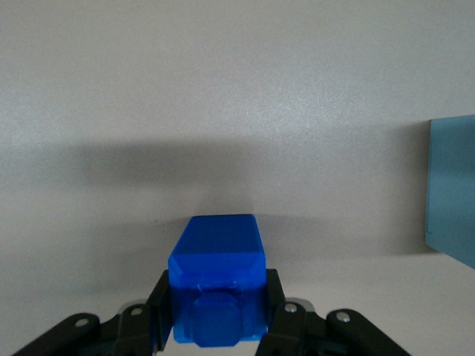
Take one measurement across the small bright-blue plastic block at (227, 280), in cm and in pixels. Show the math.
True size ~ 4.3 cm
Opposite edges: (170, 282), (265, 279)
Apparent size = sqrt((265 - 170)**2 + (282 - 279)**2) = 95 px
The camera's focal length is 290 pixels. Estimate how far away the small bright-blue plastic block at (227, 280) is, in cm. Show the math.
Distance from the camera = focal length * true size / apparent size = 290 * 4.3 / 95 = 13.1 cm
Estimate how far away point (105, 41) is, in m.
0.18
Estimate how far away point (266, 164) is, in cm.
19.7
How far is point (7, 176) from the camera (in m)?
0.19
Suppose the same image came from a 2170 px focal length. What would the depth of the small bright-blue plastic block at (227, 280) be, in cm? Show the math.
Distance from the camera = focal length * true size / apparent size = 2170 * 4.3 / 95 = 98.2 cm
